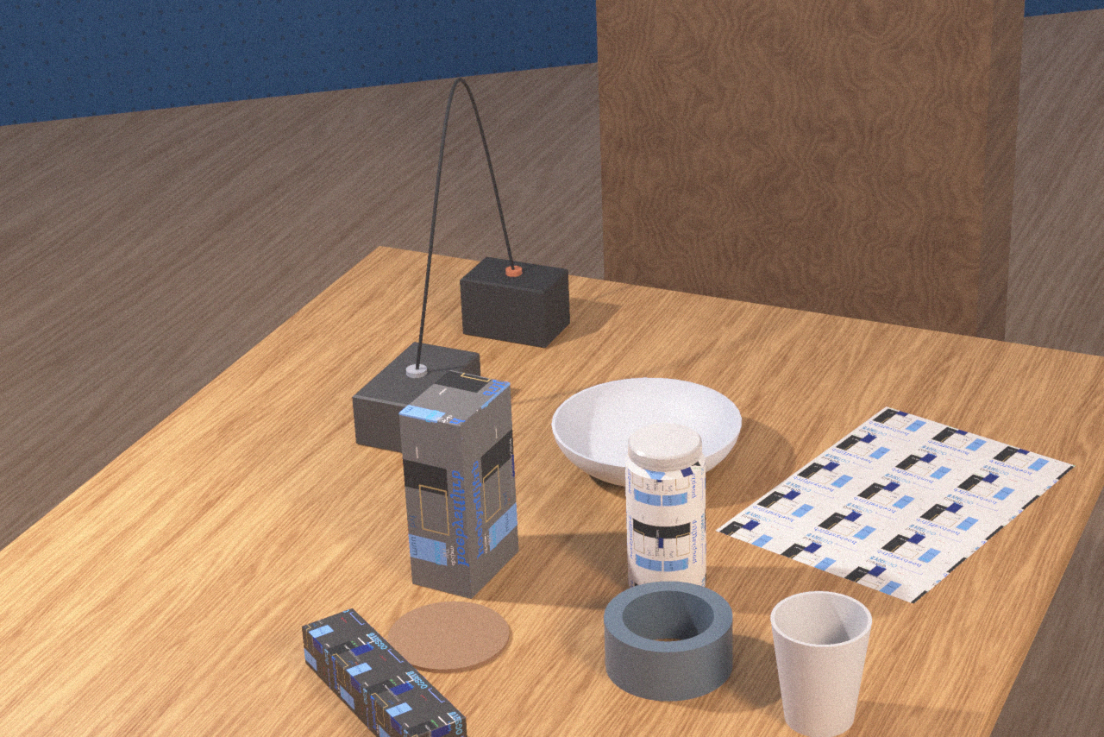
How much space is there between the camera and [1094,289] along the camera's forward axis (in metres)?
3.94

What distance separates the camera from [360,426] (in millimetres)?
2218

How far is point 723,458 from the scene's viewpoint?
2118mm

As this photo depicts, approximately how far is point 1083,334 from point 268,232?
1549 mm

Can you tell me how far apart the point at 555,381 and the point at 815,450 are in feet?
1.00

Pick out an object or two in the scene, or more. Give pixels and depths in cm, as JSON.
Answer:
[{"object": "coaster", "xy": [449, 636], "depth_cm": 191.2}, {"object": "cup", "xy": [820, 659], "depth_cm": 172.6}]

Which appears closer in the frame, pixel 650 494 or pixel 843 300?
pixel 650 494

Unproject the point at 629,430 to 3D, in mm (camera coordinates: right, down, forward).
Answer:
(77, 61, 2219)

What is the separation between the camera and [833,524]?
2.06 meters

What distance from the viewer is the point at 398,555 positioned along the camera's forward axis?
6.695 ft

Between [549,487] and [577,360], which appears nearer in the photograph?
[549,487]

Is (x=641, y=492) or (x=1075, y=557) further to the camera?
(x=1075, y=557)

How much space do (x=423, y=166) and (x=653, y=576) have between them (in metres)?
2.73

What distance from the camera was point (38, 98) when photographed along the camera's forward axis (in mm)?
4879

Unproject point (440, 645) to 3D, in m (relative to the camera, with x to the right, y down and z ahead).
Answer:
(-0.095, 0.235, 1.901)

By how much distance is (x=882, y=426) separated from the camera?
2.22 metres

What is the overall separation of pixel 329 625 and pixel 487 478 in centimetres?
19.4

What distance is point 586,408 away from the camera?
7.259ft
